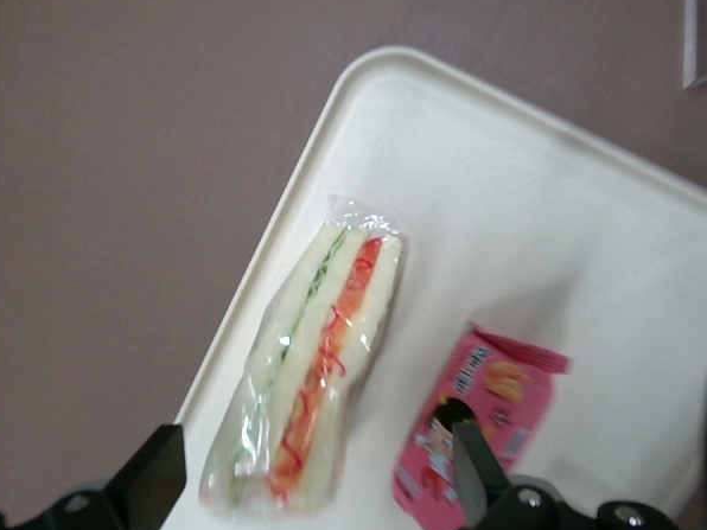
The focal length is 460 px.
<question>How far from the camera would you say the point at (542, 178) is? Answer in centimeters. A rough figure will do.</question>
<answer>25</answer>
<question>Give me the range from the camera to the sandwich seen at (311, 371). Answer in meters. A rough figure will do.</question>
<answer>0.19</answer>
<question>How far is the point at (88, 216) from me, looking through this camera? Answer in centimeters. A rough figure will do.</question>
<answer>28</answer>
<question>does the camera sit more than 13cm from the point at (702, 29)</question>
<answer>Yes</answer>
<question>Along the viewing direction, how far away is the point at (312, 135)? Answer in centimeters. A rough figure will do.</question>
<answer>25</answer>
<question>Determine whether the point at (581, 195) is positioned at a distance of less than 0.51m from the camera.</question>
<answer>Yes</answer>
